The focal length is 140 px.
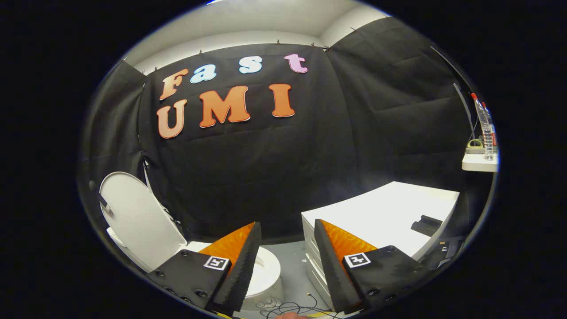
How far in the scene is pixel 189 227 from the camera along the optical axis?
40.49 inches

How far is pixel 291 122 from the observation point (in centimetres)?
94.8

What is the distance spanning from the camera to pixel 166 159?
0.87 meters

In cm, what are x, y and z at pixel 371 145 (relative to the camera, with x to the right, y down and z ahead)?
(58.3, -13.3, 85.8)

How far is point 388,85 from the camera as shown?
600mm

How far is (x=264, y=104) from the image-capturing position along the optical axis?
2.968 ft

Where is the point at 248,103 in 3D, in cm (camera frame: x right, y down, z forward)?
(-27.3, -46.1, 88.8)

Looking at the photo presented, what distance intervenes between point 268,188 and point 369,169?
0.75 meters

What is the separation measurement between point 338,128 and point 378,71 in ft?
2.04

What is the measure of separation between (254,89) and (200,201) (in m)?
1.08

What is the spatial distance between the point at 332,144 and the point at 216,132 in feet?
2.75

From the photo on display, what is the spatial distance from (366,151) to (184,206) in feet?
5.27

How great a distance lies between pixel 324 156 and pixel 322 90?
23.20 inches

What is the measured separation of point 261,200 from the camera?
1.00 m

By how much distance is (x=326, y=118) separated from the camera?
0.97 metres

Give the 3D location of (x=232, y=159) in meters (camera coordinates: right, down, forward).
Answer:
(-0.382, -0.020, 0.935)

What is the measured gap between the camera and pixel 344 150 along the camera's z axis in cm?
101.6

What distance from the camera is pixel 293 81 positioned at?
0.90 metres
